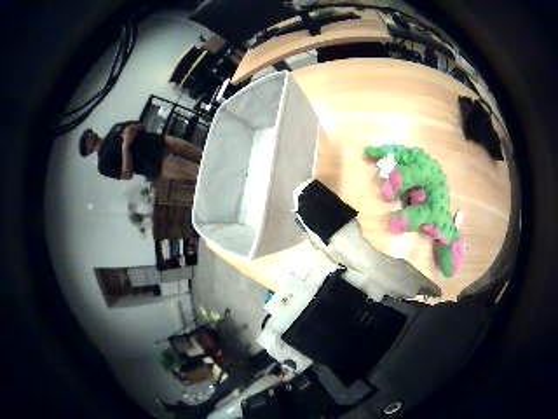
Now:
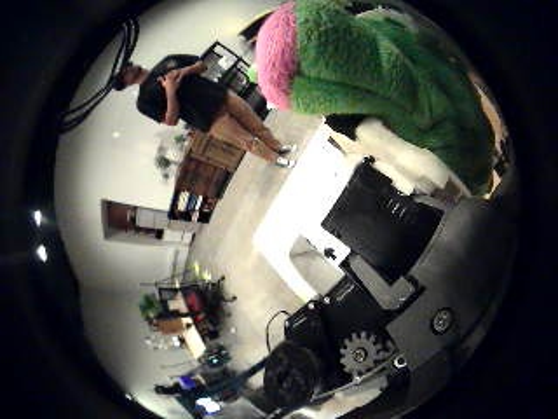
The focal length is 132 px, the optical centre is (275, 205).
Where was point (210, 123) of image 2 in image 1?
[159, 165]
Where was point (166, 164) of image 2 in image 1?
[140, 219]
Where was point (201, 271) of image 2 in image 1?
[209, 313]
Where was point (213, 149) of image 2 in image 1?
[177, 192]
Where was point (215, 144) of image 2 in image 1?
[177, 186]
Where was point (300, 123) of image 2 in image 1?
[242, 140]
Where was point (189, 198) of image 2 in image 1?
[170, 244]
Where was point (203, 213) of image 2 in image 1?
[188, 256]
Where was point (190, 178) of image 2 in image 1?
[165, 225]
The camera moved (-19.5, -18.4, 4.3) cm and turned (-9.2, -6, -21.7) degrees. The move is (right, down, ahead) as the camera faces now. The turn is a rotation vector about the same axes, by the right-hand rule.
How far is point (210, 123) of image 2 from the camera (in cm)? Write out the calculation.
Match in image 1: (159, 165)
Lens distortion: too large to triangulate
Depth ≈ 76.4 cm
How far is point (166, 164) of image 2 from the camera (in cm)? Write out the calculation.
Match in image 1: (140, 219)
Lens distortion: too large to triangulate
Depth ≈ 165.7 cm
